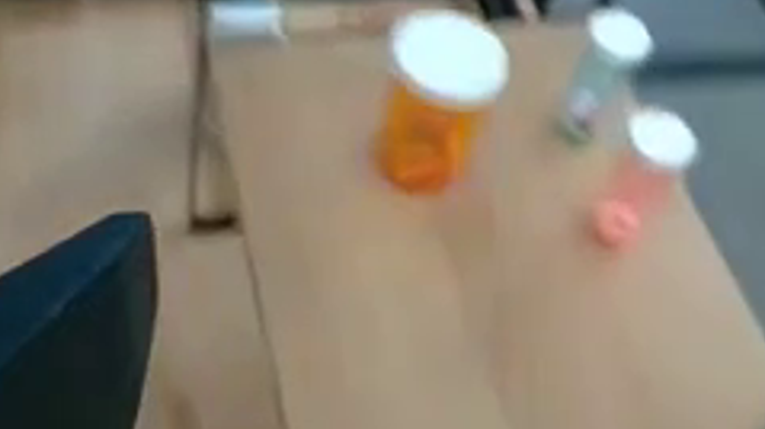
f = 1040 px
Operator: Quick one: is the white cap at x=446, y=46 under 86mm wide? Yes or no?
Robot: yes
